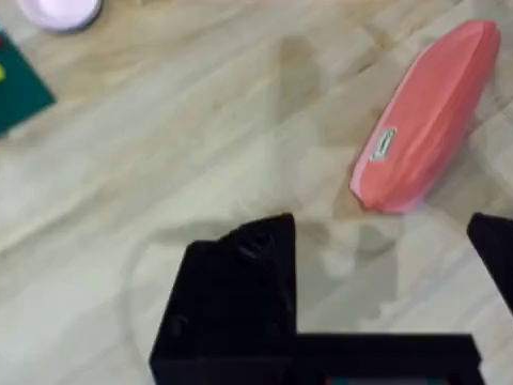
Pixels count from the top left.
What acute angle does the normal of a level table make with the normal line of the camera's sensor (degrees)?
10 degrees
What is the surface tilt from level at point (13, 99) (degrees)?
3 degrees
